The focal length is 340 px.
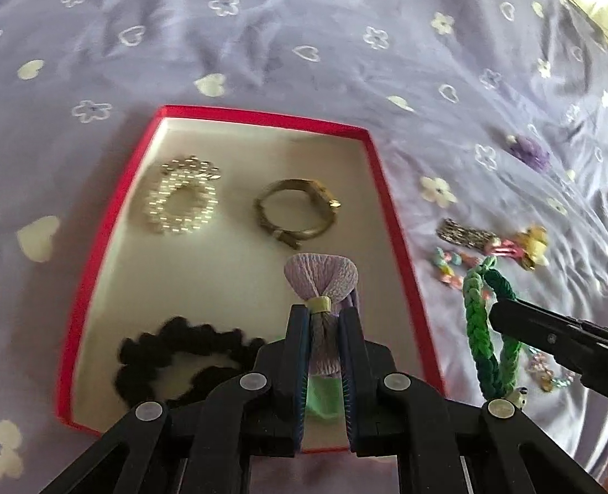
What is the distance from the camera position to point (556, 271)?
32.4cm

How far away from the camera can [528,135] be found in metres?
0.526

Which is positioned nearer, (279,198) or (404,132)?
(279,198)

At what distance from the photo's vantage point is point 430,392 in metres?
0.073

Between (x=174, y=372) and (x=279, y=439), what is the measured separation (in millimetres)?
121

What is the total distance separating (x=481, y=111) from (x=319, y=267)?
0.519m

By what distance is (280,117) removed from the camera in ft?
1.036

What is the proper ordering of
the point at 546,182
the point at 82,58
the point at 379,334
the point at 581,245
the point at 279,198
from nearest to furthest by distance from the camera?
the point at 379,334, the point at 279,198, the point at 82,58, the point at 581,245, the point at 546,182

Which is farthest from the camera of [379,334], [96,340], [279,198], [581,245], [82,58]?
[581,245]

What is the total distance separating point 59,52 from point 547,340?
548 mm

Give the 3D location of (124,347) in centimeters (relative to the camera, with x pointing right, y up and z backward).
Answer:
(-9.9, -5.6, -16.4)

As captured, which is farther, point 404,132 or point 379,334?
point 404,132

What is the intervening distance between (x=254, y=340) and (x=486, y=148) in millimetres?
420

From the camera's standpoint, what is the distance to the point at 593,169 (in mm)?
575

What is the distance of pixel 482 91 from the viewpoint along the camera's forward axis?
0.519 metres

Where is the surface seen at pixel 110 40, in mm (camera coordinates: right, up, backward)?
(-256, 261, -329)

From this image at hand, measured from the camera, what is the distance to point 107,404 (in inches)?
5.86

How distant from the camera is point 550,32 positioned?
47.4cm

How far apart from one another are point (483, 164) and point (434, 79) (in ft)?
0.623

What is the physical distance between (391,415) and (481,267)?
135 millimetres

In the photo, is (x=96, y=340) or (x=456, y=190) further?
(x=456, y=190)

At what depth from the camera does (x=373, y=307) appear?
0.232m

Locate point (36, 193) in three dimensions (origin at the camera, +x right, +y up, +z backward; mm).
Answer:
(-217, 39, -210)
